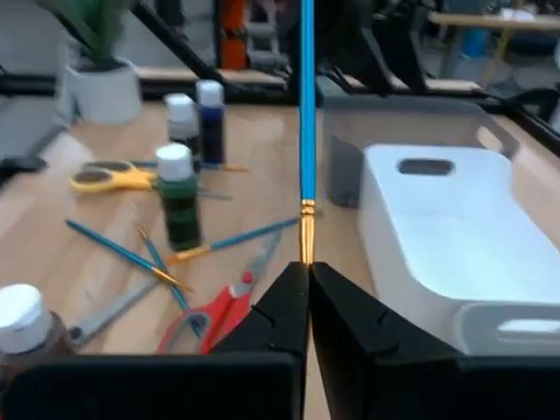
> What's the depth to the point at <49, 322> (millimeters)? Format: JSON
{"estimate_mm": 187}
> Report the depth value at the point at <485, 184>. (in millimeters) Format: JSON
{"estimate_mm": 379}
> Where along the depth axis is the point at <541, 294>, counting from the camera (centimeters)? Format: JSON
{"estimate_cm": 30.3}
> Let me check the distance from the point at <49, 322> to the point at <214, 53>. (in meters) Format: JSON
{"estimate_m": 2.743}
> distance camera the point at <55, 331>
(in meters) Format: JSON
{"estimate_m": 0.191}
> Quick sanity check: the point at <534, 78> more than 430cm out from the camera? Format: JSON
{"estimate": false}
